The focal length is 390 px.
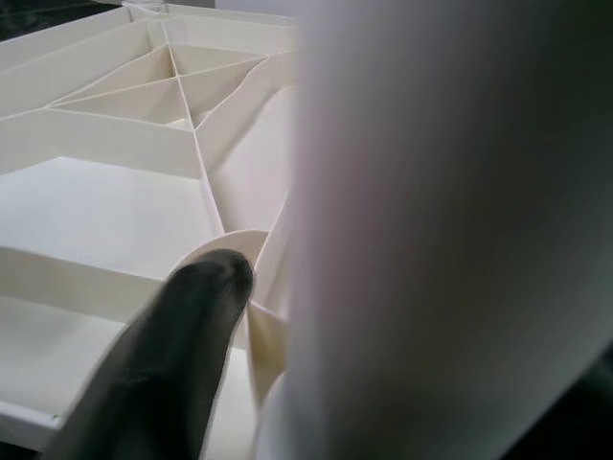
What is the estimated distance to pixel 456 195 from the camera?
0.145 feet

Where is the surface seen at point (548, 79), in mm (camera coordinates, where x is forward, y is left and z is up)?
(39, -24, 15)

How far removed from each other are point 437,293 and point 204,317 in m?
0.039

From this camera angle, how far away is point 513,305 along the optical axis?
1.93 inches

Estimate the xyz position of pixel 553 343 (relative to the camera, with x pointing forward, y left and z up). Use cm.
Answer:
(5.0, -3.2, -1.6)

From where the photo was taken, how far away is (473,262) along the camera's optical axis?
0.155 feet

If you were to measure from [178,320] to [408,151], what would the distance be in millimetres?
45

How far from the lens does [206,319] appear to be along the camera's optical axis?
0.067 m

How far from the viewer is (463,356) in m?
0.052

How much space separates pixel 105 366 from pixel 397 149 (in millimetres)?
56

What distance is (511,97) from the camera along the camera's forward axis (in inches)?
1.56

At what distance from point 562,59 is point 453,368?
0.128 feet

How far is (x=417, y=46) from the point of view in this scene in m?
0.043

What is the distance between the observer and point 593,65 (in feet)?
0.123

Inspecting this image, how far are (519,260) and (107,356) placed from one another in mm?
65

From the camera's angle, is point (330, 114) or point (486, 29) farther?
point (330, 114)

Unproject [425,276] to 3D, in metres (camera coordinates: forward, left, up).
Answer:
(0.049, -0.015, -0.007)

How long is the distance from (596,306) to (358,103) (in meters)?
0.039

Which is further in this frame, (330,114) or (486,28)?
(330,114)

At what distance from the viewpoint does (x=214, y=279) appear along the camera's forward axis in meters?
0.076
